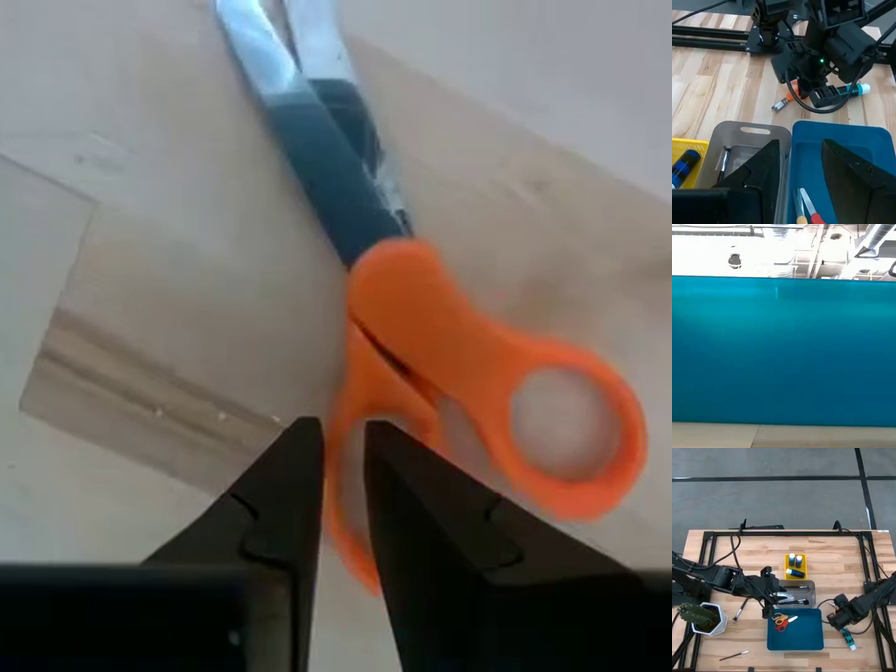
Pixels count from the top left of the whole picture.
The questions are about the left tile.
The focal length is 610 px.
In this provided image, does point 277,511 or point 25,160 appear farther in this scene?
point 25,160

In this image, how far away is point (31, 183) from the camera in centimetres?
10.2

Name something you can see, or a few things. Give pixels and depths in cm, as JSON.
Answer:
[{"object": "blades", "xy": [297, 75], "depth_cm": 10.0}]

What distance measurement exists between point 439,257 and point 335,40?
0.04 m

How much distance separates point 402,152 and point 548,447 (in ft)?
0.21

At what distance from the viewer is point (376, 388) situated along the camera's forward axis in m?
0.11

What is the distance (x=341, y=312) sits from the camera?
11.2cm

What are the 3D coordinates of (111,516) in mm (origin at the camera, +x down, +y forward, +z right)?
(36, 118, -45)

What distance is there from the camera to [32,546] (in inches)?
4.67

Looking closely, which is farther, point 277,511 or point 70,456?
point 70,456

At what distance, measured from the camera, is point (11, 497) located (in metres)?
0.12

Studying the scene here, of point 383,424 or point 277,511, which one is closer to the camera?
point 277,511

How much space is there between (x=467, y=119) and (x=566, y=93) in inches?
0.67

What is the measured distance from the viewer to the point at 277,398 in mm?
115

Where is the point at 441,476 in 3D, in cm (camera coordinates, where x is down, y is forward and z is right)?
(1.9, 8.1, 1.4)

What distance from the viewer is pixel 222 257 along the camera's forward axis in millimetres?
108

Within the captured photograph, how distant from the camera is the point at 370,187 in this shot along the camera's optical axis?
10.4 cm

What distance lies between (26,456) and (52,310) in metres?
0.03
